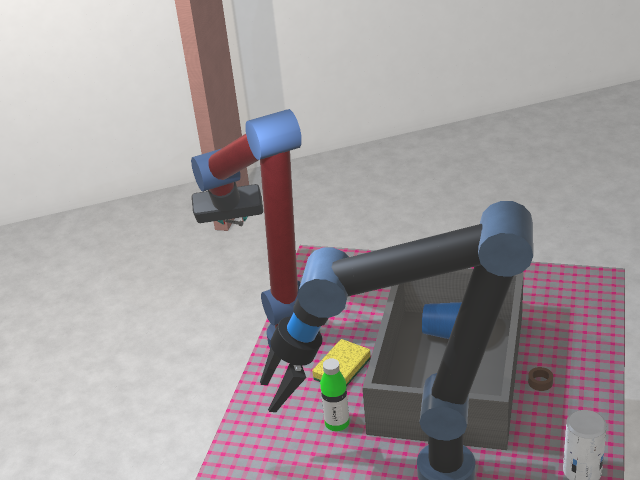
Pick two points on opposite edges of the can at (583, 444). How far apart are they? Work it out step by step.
Actual size: about 6.4 cm
Edges: (565, 443), (604, 447)
Size in the image = sqrt((604 - 565)^2 + (447 - 443)^2) = 39 px
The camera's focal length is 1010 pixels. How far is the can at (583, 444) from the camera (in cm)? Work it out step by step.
Depth = focal length * actual size / size in the image = 1010 * 6.4 / 39 = 165.7 cm
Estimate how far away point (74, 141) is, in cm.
390.9
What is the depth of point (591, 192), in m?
3.839
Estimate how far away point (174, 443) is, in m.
2.945
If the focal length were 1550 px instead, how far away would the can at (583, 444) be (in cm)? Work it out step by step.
Depth = focal length * actual size / size in the image = 1550 * 6.4 / 39 = 254.4 cm
